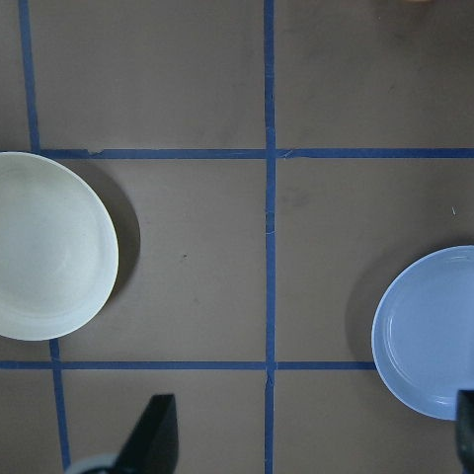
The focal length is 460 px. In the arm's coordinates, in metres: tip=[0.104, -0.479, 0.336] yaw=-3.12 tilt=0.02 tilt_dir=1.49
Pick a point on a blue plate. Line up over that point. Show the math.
Blue plate: at (465, 320)
Spot straight below the gripper: (292, 248)
Gap right in the picture ≈ 0.192 m
Gap up in the picture ≈ -0.085 m
Picture right, in the arm's axes = (cos(yaw), sin(yaw)) = (cos(-3.12), sin(-3.12)) = (-1.000, -0.022)
Picture up, in the arm's axes = (-sin(yaw), cos(yaw)) = (0.022, -1.000)
Move = gap right · picture right + gap up · picture up = 0.192 · (-1.000, -0.022) + (-0.085) · (0.022, -1.000) = (-0.194, 0.081) m
Goal = tip + move = (0.104, -0.479) + (-0.194, 0.081) = (-0.090, -0.398) m
Length of the move = √((-0.194)² + 0.081²) = 0.210 m
Lined up before the move (within 0.02 m)? 0.210 ≥ 0.02, so no
